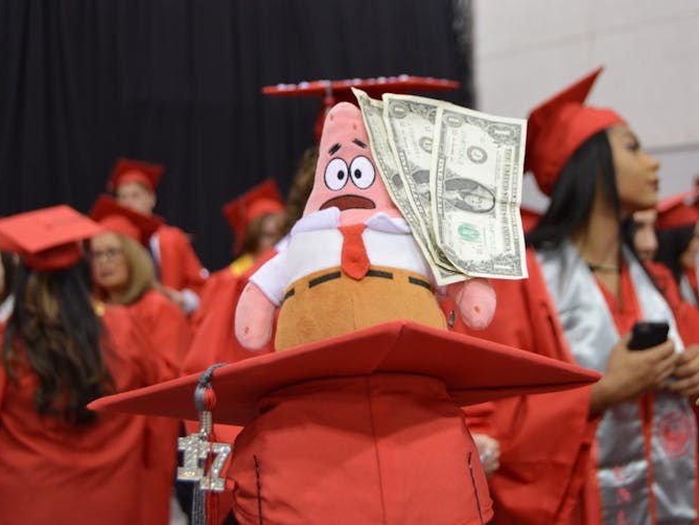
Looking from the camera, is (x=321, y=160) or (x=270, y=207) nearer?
(x=321, y=160)

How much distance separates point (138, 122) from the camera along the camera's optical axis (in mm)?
7269

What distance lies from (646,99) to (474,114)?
20.3 feet

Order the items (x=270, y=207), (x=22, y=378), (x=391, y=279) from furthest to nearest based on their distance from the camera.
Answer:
(x=270, y=207), (x=22, y=378), (x=391, y=279)

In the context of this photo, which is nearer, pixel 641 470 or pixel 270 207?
pixel 641 470

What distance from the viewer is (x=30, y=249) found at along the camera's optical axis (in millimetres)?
2952

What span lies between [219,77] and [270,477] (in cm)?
655

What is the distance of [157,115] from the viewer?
289 inches

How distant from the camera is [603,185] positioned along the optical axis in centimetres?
246

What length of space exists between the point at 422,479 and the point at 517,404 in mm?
880

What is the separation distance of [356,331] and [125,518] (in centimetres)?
212

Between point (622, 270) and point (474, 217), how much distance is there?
1109mm

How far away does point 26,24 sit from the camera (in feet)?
21.9

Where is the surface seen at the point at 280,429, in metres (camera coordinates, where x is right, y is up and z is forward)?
(-0.11, -0.26, 1.40)

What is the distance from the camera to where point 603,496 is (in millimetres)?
2196

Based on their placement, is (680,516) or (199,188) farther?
(199,188)

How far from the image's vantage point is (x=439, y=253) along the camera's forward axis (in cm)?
149

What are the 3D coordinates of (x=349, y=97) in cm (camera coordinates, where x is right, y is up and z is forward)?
(0, 36, 199)

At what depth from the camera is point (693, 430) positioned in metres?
2.32

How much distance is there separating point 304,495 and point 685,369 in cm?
126

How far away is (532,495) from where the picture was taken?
2161mm

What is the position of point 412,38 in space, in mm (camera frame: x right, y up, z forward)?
(575, 2057, 8344)

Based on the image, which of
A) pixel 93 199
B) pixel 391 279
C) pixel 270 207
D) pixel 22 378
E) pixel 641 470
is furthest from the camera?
pixel 93 199
